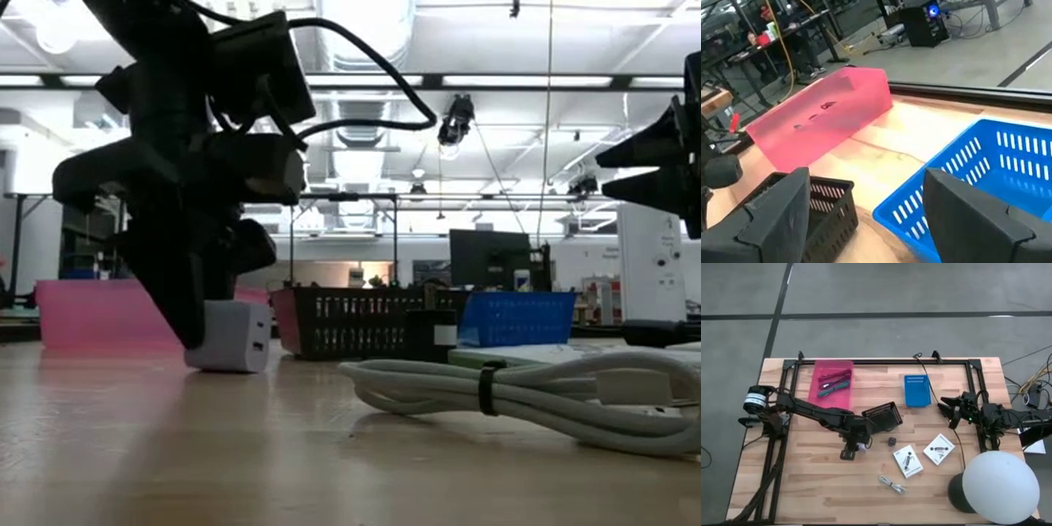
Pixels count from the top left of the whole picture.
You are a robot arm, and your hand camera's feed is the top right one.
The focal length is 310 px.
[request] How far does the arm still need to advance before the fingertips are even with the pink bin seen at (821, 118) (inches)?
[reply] Roughly 15.0 inches
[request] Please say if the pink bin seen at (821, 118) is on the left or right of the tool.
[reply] Left
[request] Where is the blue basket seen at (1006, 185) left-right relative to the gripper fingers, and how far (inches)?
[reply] Right: 5.7 inches
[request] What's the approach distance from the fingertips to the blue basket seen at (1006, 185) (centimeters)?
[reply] Roughly 16.2 centimeters
